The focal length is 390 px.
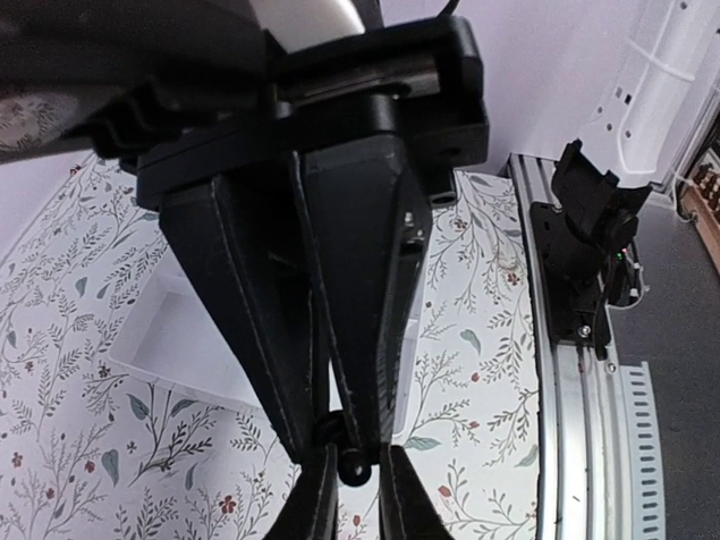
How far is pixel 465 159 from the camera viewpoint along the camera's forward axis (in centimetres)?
10.8

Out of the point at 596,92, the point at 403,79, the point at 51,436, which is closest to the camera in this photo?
the point at 403,79

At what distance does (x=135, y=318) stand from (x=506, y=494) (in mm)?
360

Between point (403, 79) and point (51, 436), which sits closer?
point (403, 79)

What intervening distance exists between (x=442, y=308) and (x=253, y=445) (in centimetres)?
21.3

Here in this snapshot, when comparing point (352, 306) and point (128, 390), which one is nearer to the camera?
point (352, 306)

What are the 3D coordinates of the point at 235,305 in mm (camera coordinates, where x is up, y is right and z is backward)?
(-8, -28, -85)

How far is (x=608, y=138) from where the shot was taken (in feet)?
0.827

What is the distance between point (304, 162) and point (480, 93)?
44 mm

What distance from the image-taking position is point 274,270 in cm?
9.6

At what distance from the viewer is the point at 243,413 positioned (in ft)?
0.979

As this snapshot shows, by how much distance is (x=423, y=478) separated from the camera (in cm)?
26.7

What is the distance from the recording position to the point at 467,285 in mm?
384

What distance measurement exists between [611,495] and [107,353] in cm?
48.6

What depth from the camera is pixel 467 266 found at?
0.399m

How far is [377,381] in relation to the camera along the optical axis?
8.4 cm

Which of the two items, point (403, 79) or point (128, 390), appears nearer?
point (403, 79)

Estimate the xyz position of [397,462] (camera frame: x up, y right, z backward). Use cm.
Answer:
(-4.3, 0.8, -7.9)

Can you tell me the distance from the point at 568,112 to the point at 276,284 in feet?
1.791

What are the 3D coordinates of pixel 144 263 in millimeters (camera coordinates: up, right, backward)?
(7, -249, -401)

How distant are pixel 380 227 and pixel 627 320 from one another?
0.399m

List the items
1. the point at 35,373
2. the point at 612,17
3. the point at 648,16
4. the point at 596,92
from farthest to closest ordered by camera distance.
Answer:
1. the point at 596,92
2. the point at 612,17
3. the point at 35,373
4. the point at 648,16

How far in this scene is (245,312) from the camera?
8.5 centimetres
